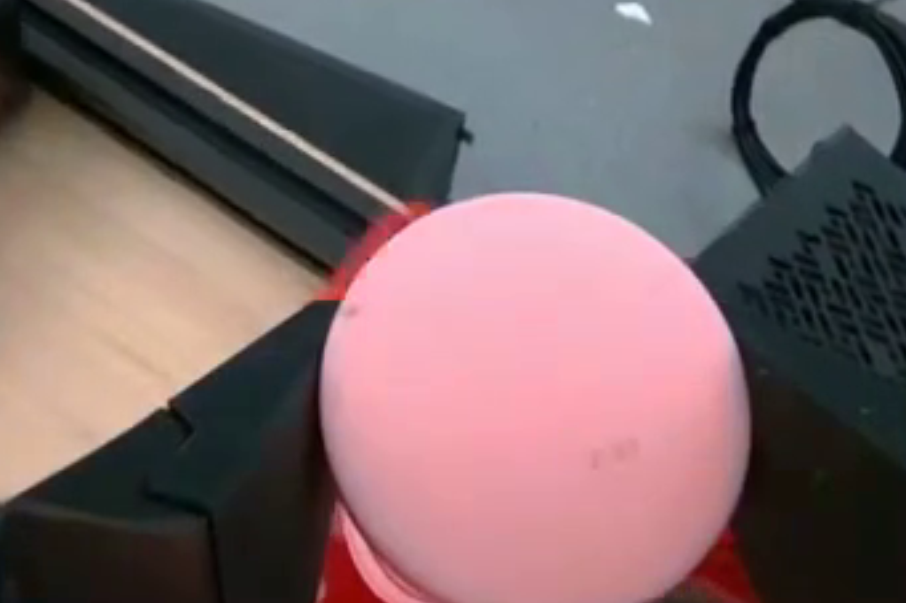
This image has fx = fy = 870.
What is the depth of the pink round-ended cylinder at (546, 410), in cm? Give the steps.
Real size ≈ 4.3 cm
Edges: (322, 410), (747, 410)
Apparent size = 747 - 322 = 425 px
Distance = focal length * real size / apparent size = 870 * 4.3 / 425 = 8.8 cm
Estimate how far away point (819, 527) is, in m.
0.076
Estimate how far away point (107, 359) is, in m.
0.209
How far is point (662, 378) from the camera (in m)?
0.087
